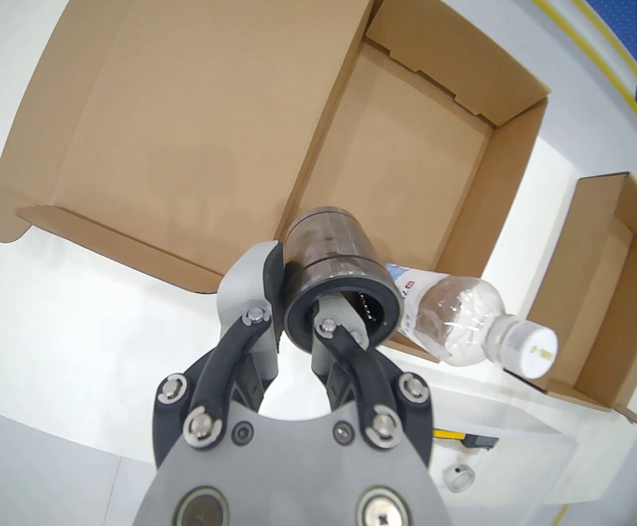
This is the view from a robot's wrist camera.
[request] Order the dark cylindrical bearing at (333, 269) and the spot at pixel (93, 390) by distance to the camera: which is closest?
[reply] the dark cylindrical bearing at (333, 269)
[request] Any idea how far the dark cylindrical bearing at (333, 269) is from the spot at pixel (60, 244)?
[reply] 0.300 meters
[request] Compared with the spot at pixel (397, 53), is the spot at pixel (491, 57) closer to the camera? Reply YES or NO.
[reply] YES
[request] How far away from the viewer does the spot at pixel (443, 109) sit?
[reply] 0.275 meters
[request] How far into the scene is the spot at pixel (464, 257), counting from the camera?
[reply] 0.269 meters
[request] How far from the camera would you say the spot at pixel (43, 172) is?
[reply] 0.198 meters
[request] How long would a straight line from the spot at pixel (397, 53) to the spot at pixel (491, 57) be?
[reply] 0.094 meters
